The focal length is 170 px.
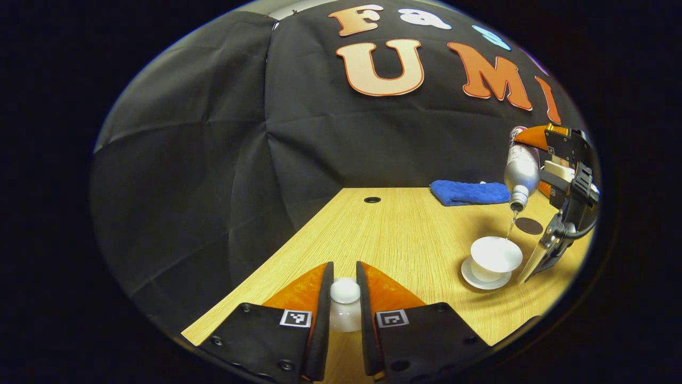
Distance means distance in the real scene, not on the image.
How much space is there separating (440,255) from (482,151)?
51.1 centimetres

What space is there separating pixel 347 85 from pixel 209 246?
76.0 centimetres

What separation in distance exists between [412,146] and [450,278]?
0.507m

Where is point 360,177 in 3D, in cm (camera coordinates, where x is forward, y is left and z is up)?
(65.8, -7.1, 8.2)

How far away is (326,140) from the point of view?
0.602 metres

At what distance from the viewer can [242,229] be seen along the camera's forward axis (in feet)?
1.613

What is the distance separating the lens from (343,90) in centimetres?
51.9

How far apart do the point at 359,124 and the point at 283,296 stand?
0.615 meters

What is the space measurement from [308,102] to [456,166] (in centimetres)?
62.2

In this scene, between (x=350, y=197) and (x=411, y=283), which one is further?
(x=350, y=197)

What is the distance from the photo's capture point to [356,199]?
0.605 m

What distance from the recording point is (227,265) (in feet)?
1.356

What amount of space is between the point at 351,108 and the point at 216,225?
630 mm

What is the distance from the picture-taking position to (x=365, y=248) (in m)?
0.317

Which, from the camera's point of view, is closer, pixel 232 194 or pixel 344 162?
pixel 232 194

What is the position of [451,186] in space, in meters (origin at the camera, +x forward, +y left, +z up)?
(0.508, -0.381, 0.038)

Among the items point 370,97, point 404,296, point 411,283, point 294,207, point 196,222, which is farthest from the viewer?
point 294,207

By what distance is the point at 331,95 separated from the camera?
0.530 meters

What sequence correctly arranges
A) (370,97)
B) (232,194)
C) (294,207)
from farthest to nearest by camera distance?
(294,207) > (370,97) > (232,194)

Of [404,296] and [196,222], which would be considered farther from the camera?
[196,222]

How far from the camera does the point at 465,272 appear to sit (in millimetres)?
176

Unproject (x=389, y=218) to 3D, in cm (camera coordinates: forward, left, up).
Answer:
(43.3, -12.3, -6.7)

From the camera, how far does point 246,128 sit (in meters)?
0.479
